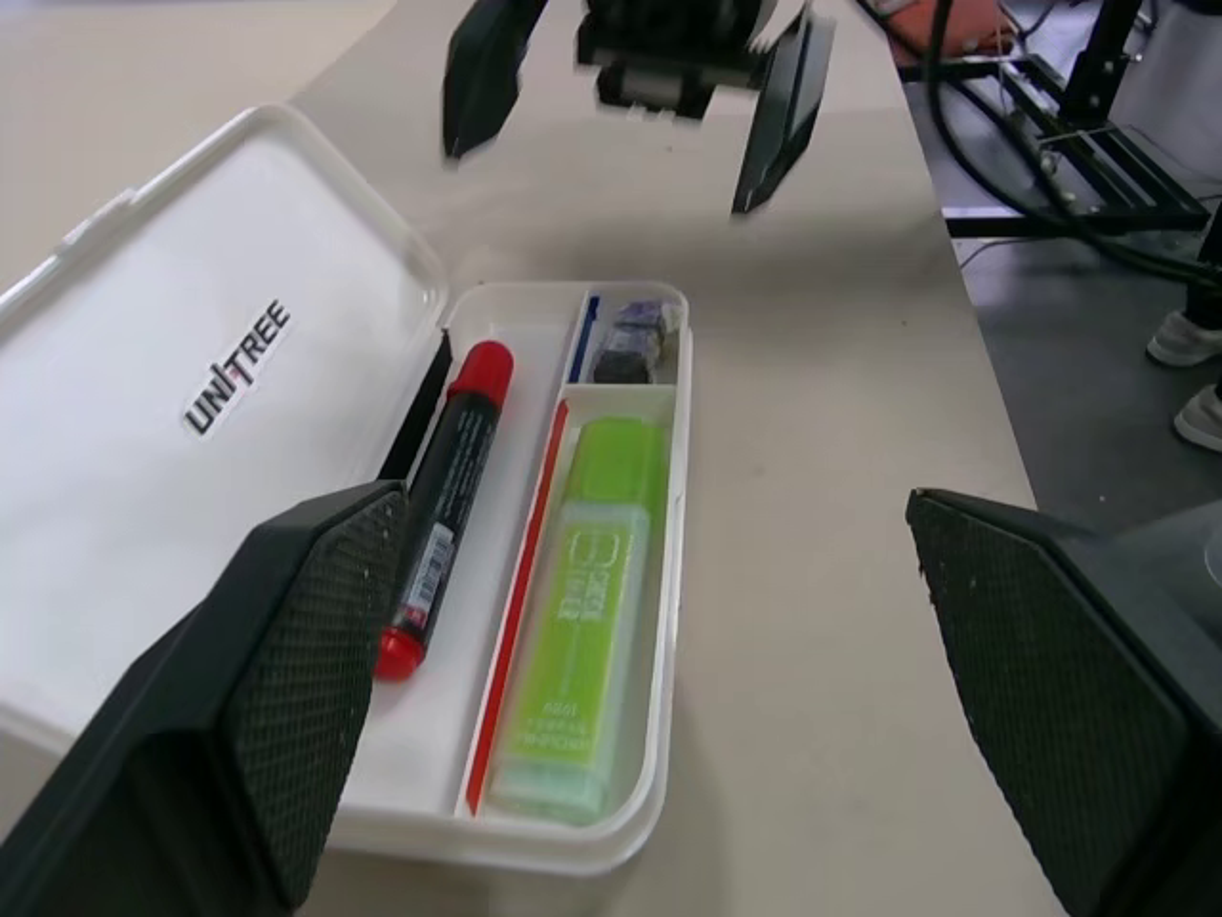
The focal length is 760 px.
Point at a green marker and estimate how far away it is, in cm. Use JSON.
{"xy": [558, 736], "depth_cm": 16.5}
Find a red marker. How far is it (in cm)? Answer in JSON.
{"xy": [451, 467], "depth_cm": 22.2}
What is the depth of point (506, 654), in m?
0.188
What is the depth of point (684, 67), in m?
0.230
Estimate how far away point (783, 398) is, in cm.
25.6
